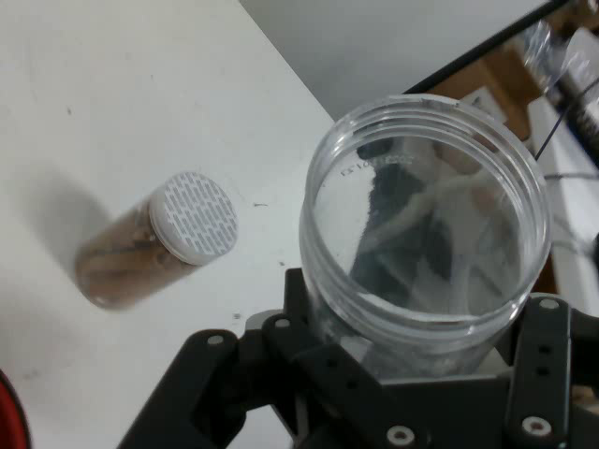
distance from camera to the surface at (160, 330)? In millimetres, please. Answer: 468
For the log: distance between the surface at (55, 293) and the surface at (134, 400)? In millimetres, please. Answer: 99
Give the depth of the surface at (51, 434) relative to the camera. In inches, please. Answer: 14.7
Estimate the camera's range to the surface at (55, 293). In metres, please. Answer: 0.416
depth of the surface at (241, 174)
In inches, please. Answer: 24.7
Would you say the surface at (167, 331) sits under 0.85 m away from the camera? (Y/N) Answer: Y
